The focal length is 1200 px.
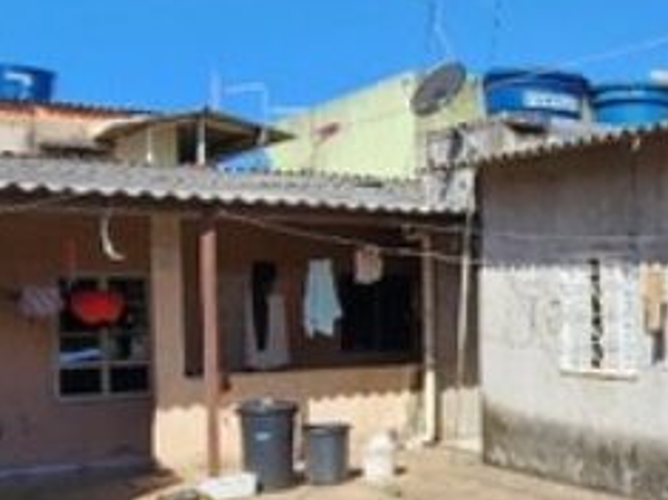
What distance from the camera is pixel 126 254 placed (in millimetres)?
14819

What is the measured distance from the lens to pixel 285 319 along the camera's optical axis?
51.0ft

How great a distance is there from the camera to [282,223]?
14801mm

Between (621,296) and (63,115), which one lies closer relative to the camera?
(621,296)

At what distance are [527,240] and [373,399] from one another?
349cm

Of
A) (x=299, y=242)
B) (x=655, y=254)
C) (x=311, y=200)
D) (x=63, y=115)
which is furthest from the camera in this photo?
(x=63, y=115)

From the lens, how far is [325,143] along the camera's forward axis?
72.0 ft

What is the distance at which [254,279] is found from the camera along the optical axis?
50.7 feet

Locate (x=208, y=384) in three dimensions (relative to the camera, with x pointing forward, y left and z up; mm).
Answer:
(12705, 1157, -1353)

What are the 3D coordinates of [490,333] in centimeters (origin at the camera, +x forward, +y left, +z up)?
(1286, -164, -88)

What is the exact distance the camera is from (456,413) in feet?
48.6

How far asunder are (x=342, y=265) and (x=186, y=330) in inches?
78.9

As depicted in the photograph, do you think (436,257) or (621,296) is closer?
(621,296)

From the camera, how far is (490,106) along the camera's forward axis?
559 inches

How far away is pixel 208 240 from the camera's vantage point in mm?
12616

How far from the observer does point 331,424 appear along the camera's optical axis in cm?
1290

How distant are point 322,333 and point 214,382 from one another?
234 centimetres

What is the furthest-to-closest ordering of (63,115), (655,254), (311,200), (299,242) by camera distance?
(63,115) → (299,242) → (311,200) → (655,254)

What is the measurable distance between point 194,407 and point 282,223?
2455mm

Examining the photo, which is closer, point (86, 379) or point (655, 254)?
point (655, 254)

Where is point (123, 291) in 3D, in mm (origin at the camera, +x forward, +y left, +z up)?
(14954, 2253, -498)

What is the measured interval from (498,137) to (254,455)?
4.33m

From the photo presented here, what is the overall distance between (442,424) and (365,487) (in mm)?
2982
